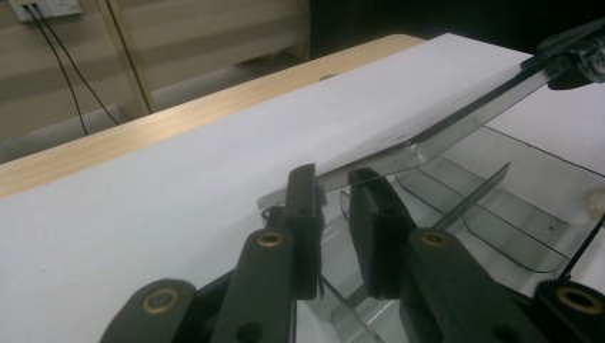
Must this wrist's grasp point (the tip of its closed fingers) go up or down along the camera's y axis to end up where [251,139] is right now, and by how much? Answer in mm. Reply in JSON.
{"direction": "up", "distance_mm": 39}

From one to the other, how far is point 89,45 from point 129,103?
0.263 metres

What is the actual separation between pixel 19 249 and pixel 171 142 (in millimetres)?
141

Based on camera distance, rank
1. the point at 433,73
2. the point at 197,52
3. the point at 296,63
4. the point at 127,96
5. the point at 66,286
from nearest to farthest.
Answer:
the point at 66,286 → the point at 433,73 → the point at 127,96 → the point at 197,52 → the point at 296,63

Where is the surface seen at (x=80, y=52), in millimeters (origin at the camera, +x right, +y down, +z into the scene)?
(-775, -417, 1070)

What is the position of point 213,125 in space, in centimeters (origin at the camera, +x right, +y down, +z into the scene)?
(-9.5, -5.0, 32.9)

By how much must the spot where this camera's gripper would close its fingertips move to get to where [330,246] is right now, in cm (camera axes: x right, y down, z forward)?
(0.9, 4.3, 9.5)

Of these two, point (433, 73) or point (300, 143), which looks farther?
point (433, 73)

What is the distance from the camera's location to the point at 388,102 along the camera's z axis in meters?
0.359

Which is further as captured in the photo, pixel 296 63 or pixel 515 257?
pixel 296 63

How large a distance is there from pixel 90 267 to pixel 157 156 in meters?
0.118

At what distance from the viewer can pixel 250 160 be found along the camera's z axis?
28.1 centimetres

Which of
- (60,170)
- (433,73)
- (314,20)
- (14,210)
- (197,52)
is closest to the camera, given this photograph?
(14,210)

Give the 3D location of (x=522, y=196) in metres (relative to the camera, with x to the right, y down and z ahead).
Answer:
(0.171, 0.019, 0.239)

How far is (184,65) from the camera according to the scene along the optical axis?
53.95 inches

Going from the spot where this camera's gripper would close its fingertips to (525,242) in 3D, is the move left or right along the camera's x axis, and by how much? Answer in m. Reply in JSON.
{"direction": "right", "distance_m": 0.140}

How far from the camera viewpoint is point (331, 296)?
0.134 metres

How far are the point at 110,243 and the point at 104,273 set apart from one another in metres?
0.024

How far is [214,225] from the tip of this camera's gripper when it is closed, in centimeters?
13.7

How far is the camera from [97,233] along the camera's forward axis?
0.220 metres

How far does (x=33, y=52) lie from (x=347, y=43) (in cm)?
112.0

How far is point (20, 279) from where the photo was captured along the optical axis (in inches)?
7.65

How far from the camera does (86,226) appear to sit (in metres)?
0.226

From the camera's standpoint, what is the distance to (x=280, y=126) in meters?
0.323

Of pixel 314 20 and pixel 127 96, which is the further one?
pixel 314 20

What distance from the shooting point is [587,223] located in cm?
21.7

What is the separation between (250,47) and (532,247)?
154.0 cm
